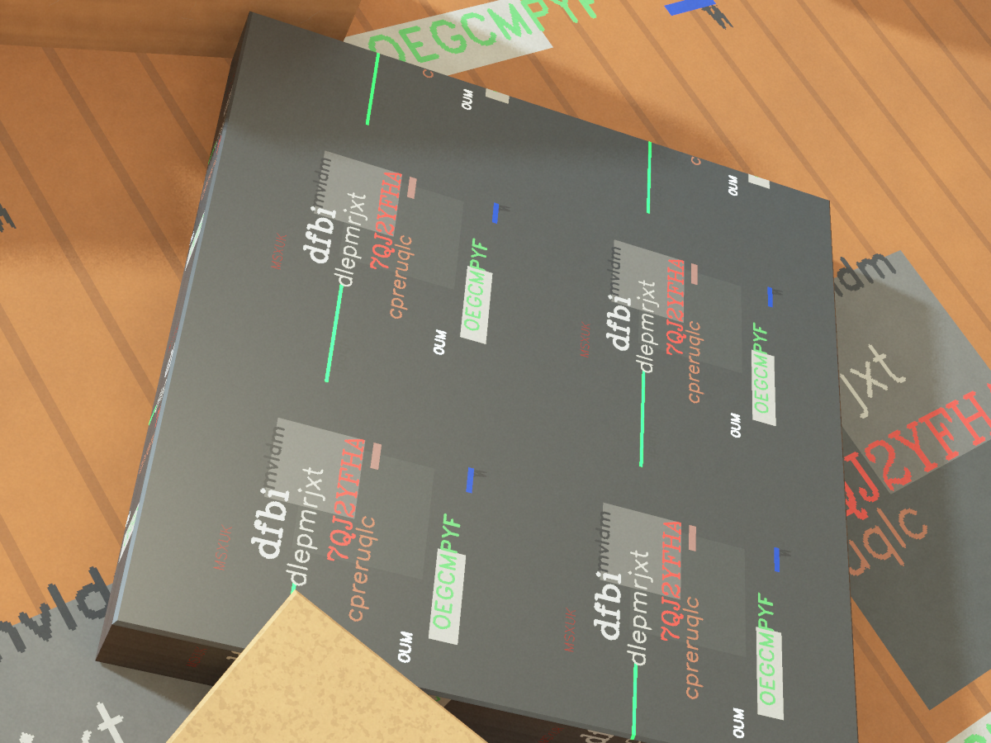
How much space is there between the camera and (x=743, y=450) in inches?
16.12

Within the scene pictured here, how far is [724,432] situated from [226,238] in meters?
0.132

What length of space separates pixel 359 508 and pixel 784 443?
0.118 metres

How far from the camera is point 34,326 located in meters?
0.379

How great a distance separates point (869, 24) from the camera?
0.554m

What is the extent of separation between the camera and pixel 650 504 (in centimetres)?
39.0

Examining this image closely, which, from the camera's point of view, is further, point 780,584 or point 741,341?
point 741,341

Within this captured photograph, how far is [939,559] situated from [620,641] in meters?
0.120

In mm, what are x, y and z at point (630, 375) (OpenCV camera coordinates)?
(34, 1, 409)

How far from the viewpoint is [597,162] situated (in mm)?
442

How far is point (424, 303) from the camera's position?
39.6 cm

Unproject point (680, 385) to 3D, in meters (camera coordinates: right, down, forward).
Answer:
(0.047, 0.003, 0.413)

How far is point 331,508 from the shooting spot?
35.8cm

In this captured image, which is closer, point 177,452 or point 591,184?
point 177,452

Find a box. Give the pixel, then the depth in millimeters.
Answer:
(497, 414), 388 millimeters

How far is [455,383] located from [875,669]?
132 millimetres

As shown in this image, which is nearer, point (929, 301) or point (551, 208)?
point (551, 208)

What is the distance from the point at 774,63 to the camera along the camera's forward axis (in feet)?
1.723
